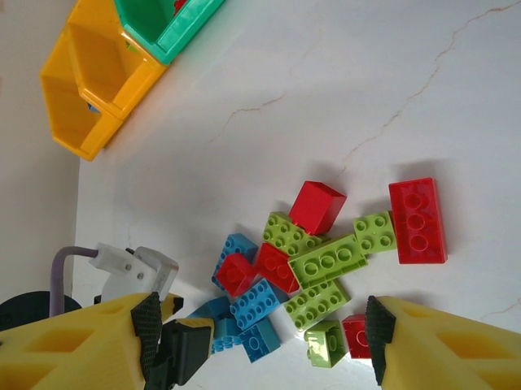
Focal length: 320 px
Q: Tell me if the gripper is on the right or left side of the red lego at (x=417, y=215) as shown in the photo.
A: left
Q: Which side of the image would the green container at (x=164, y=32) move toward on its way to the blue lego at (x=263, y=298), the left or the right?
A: right
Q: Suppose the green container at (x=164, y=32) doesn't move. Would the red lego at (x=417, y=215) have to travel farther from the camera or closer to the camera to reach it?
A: farther
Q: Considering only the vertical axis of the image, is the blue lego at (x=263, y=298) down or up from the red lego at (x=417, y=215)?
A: down
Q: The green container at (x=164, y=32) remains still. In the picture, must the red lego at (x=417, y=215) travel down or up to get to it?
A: up
